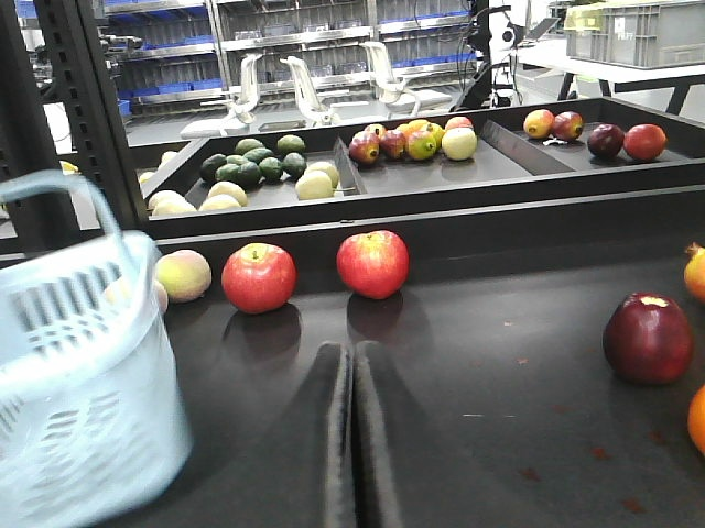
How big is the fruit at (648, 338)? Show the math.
Real size ≈ 8.2 cm
Endpoints: (648, 294), (648, 383)
Size in pixels = 383 − 294 = 89 px
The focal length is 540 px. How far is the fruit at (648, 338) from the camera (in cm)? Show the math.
Distance = focal length × real size ÷ size in pixels = 540 × 8.2 ÷ 89 = 49.8 cm
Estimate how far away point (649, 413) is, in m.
0.489
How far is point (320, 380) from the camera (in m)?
0.099
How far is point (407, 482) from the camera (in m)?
0.068
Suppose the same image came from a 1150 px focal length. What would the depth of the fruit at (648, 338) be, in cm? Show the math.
Distance = focal length × real size ÷ size in pixels = 1150 × 8.2 ÷ 89 = 106.0 cm
